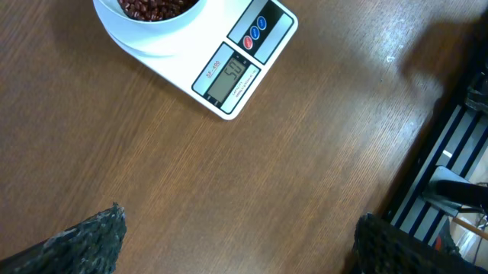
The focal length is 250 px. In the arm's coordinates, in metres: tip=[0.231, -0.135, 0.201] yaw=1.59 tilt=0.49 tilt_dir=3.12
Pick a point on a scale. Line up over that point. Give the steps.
Scale: pixel (212, 49)
Spot straight below the gripper: (240, 170)
Error right in the image ≈ -0.033 m
Error up in the image ≈ 0.142 m
Image right, in the arm's axes = (cos(yaw), sin(yaw)) = (cos(1.59), sin(1.59)) = (-0.019, 1.000)
Image up, in the arm's axes = (-sin(yaw), cos(yaw)) = (-1.000, -0.019)
Move = error right * image right + error up * image up = -0.033 * (-0.019, 1.000) + 0.142 * (-1.000, -0.019) = (-0.141, -0.036) m
Goal = tip + move = (0.231, -0.135) + (-0.141, -0.036) = (0.090, -0.171) m
Distance to move = sqrt((-0.141)^2 + (-0.036)^2) = 0.146 m
Lined up to begin with (within 0.02 m)? 0.146 >= 0.02, so no
